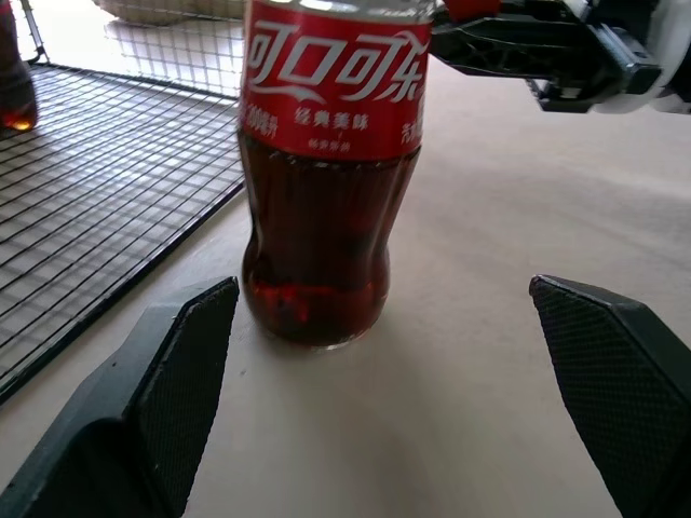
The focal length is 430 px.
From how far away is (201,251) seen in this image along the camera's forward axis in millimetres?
190

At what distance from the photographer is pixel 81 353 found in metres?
0.14

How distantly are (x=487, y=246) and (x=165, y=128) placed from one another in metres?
0.22

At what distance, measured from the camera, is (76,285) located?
164 mm

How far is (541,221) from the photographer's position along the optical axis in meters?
0.24

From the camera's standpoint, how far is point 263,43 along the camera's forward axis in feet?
0.35

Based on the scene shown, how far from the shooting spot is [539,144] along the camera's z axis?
1.089 feet

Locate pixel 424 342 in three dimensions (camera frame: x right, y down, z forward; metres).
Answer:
(0.030, 0.032, 0.165)

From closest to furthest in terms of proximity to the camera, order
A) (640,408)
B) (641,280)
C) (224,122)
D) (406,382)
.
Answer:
(640,408)
(406,382)
(641,280)
(224,122)

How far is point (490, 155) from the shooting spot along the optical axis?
0.31m

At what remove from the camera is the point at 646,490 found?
0.06 metres

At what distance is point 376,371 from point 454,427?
32 mm

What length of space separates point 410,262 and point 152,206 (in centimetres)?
13.1

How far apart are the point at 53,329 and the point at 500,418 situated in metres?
0.16

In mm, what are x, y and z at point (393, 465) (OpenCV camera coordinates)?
(13, 61, 125)

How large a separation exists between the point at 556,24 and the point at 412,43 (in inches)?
4.18

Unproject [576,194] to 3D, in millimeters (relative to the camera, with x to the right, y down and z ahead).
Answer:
(147, -43, 272)

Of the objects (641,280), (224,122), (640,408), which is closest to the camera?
(640,408)

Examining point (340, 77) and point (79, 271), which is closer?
point (340, 77)

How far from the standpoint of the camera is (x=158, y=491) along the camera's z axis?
0.06 m

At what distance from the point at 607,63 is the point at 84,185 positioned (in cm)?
25.4

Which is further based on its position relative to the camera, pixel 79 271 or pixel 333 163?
pixel 79 271

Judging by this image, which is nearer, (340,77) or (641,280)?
(340,77)
